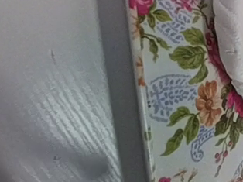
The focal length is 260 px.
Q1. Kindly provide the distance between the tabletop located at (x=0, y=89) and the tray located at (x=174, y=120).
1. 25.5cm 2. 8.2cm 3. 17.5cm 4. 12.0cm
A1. 2

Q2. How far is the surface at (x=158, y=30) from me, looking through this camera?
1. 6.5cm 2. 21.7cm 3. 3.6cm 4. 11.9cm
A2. 4

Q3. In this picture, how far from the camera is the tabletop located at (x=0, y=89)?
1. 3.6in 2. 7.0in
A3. 1

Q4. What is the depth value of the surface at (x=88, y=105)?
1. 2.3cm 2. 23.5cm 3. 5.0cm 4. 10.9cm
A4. 4

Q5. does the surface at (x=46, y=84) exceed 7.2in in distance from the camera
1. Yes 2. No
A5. 2

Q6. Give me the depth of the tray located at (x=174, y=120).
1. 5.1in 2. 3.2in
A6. 1

